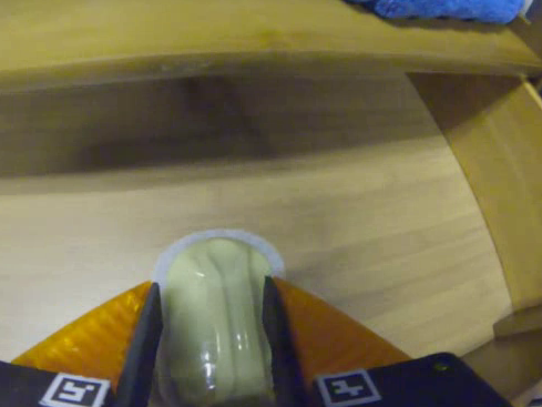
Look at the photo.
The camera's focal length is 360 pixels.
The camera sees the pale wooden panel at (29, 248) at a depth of 17.9 cm.
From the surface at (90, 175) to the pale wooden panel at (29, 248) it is 6.7 cm.
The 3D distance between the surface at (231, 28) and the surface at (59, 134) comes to 15.6 cm.
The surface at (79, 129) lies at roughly 21.9 cm from the camera.
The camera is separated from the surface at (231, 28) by 13.2 cm.
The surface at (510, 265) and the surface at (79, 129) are 34.4 cm apart.
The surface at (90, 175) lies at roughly 20.7 cm from the camera.
